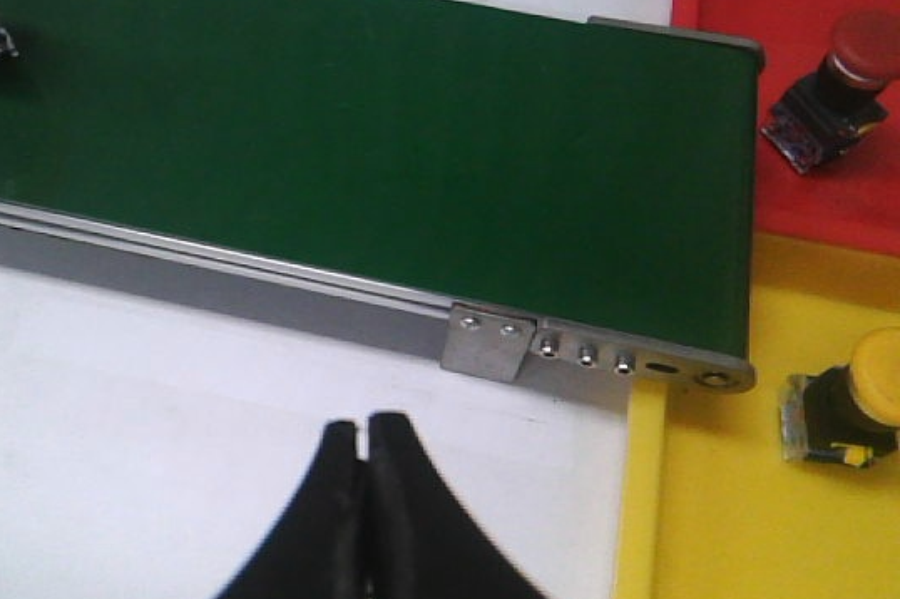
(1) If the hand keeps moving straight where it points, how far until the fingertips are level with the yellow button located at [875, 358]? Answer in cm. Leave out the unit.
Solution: 15.9
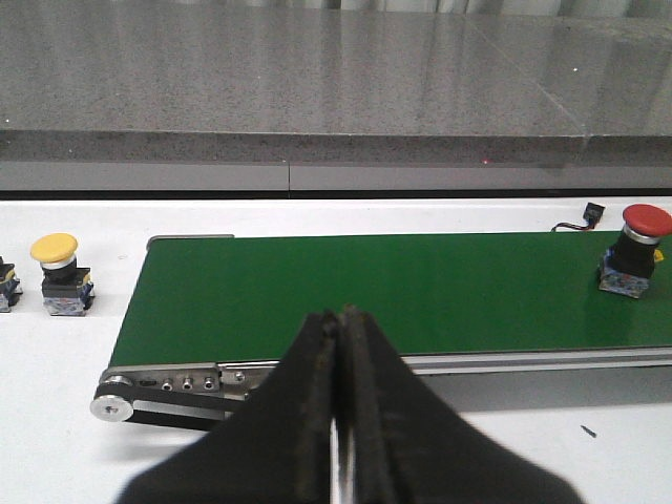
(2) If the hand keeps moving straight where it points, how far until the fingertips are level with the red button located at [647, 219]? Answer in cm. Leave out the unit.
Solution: 30.1
